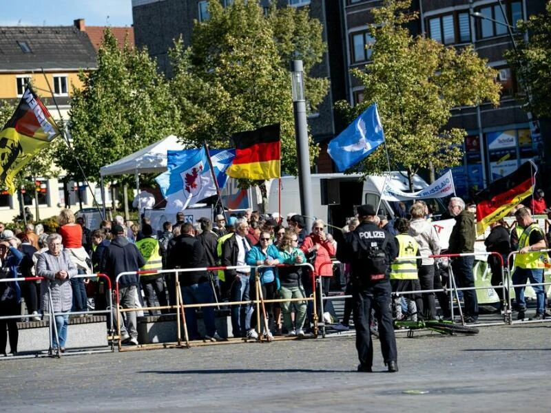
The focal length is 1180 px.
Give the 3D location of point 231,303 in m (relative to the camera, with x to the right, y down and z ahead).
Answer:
(-0.65, 1.43, 17.41)

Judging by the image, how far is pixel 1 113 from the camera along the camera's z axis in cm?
6975

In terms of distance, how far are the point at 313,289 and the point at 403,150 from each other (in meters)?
25.5

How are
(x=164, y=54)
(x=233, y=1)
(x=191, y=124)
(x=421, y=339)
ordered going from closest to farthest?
(x=421, y=339)
(x=191, y=124)
(x=233, y=1)
(x=164, y=54)

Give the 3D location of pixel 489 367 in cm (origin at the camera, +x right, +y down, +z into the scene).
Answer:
(229, 173, 1259)

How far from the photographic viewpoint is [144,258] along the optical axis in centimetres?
1888

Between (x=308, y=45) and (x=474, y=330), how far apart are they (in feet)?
135

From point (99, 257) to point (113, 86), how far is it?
3398 centimetres

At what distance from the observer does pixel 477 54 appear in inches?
1898

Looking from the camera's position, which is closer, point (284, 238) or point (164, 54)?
point (284, 238)

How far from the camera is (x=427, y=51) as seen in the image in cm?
4522

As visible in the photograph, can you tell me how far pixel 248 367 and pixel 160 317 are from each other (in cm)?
397

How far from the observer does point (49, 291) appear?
16672mm

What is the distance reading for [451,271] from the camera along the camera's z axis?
17984 millimetres

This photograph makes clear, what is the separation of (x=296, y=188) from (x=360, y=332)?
84.4 feet

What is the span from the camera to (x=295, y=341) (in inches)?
675

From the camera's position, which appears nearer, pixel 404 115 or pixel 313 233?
pixel 313 233

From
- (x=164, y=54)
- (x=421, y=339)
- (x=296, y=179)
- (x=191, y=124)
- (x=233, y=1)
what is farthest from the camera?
(x=164, y=54)

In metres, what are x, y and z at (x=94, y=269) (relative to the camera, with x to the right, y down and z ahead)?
(-3.11, 1.08, 20.16)

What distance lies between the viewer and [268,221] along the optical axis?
23.3 m

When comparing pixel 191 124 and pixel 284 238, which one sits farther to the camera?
pixel 191 124

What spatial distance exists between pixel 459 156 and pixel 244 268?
101 ft

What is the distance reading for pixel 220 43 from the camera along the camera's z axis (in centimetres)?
5469
